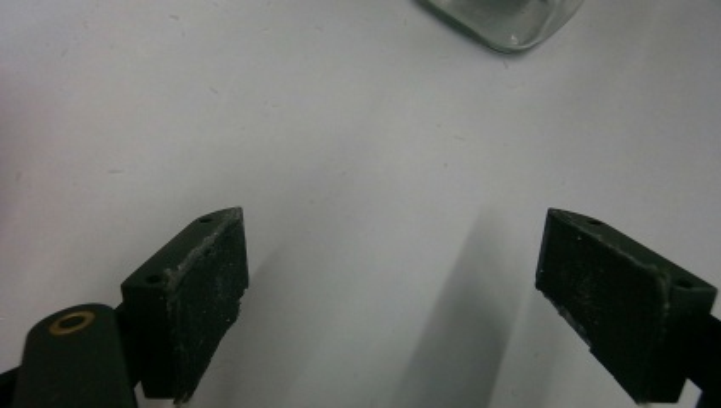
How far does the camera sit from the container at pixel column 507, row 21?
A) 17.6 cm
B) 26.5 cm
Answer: A) 17.6 cm
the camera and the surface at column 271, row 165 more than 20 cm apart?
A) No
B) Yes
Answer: A) No
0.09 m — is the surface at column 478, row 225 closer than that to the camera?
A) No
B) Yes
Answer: A) No
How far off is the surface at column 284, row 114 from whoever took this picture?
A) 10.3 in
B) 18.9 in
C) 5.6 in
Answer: C) 5.6 in
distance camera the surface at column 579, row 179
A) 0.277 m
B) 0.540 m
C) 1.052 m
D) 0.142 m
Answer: D) 0.142 m
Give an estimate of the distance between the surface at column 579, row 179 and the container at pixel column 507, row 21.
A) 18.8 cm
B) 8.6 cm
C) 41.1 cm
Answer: B) 8.6 cm
